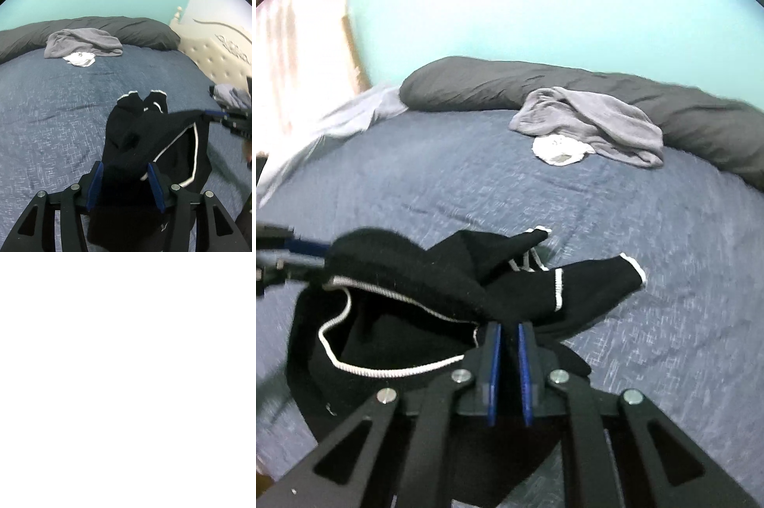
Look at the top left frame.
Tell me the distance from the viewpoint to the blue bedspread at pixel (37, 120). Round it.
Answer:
24 cm
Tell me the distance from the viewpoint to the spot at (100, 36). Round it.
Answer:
52 cm
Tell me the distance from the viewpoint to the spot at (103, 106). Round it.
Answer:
32 cm
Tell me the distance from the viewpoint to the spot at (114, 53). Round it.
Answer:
58 cm
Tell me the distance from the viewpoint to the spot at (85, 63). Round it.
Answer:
44 cm
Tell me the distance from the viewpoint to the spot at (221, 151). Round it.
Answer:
34 cm
